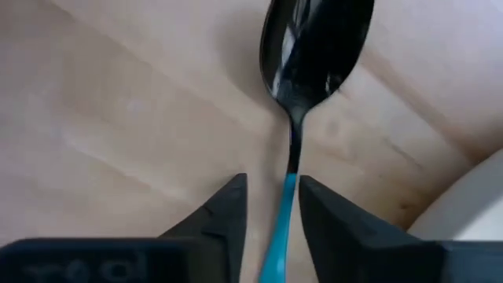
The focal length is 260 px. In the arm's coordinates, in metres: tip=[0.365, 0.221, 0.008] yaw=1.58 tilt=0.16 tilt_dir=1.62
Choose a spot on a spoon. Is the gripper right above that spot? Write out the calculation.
Spoon: at (312, 54)
Going straight down, the gripper lands at: (274, 184)
Gap right in the image ≈ 0.008 m
Gap up in the image ≈ 0.054 m
Image right, in the arm's axes = (cos(yaw), sin(yaw)) = (cos(1.58), sin(1.58)) = (-0.009, 1.000)
Image up, in the arm's axes = (-sin(yaw), cos(yaw)) = (-1.000, -0.009)
Move = gap right × image right + gap up × image up = 0.008 × (-0.009, 1.000) + 0.054 × (-1.000, -0.009) = (-0.054, 0.008) m
New position = tip + move = (0.365, 0.221) + (-0.054, 0.008) = (0.311, 0.229) m
Distance to move = √((-0.054)² + 0.008²) = 0.055 m
Lined up (within 0.02 m)? 0.055 ≥ 0.02, so no
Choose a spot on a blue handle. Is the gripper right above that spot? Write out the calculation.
Blue handle: at (284, 220)
Going straight down, the gripper lands at: (274, 184)
Gap right in the image ≈ 0.004 m
Gap up in the image ≈ -0.018 m
Image right, in the arm's axes = (cos(yaw), sin(yaw)) = (cos(1.58), sin(1.58)) = (-0.009, 1.000)
Image up, in the arm's axes = (-sin(yaw), cos(yaw)) = (-1.000, -0.009)
Move = gap right × image right + gap up × image up = 0.004 × (-0.009, 1.000) + (-0.018) × (-1.000, -0.009) = (0.018, 0.004) m
New position = tip + move = (0.365, 0.221) + (0.018, 0.004) = (0.383, 0.225) m
Distance to move = √(0.018² + 0.004²) = 0.018 m
Lined up (within 0.02 m)? 0.018 < 0.02, so yes
